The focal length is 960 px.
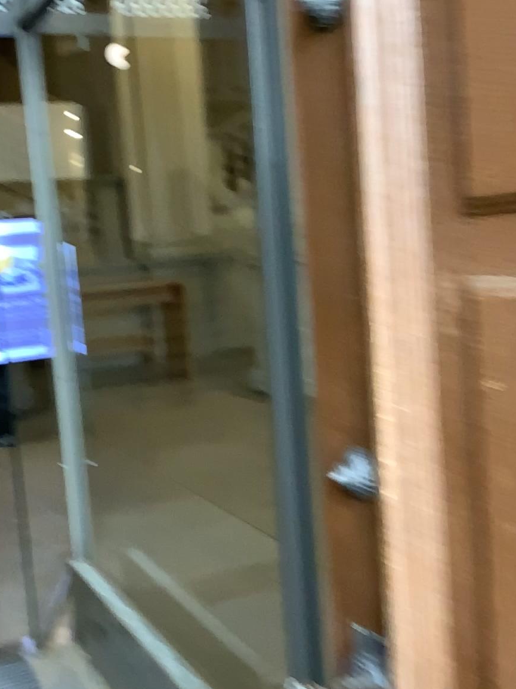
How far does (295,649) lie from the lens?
1909 mm

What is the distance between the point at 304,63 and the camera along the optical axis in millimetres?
1096

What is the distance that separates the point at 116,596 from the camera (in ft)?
10.2

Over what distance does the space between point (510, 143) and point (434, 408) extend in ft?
0.93

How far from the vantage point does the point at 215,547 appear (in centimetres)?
474

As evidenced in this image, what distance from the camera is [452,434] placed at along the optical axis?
974 millimetres

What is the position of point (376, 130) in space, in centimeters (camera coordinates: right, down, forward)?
(12, -22, 98)

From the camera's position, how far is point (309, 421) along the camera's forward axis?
168 cm

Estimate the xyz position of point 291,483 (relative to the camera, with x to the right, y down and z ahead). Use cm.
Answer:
(7, 28, 192)

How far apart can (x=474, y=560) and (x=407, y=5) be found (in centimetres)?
55

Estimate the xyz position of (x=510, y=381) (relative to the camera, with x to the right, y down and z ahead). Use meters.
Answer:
(0.23, 0.03, 0.88)

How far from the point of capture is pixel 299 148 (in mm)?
1160

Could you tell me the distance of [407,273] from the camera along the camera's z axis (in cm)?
99

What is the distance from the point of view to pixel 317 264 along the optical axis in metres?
1.12
